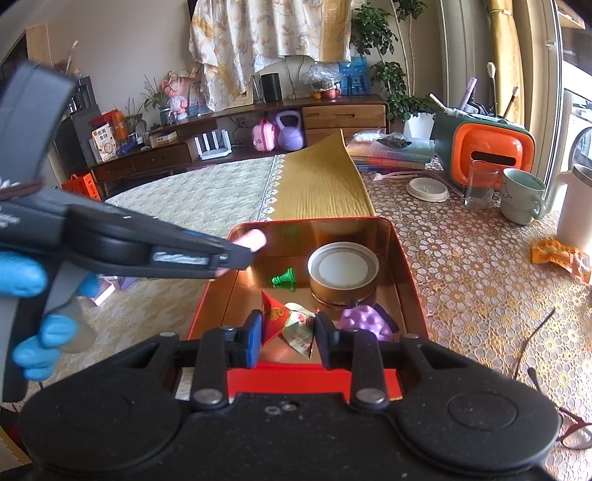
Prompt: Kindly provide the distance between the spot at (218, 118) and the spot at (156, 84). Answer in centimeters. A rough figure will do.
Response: 70cm

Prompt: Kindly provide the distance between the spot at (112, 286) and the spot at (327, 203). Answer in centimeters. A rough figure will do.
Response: 37cm

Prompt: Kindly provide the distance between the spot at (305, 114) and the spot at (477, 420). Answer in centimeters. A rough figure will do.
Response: 170cm

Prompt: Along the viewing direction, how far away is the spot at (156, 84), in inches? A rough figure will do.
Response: 69in

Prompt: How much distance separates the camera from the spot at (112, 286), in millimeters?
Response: 343mm

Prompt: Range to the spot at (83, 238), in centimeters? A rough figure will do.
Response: 8cm

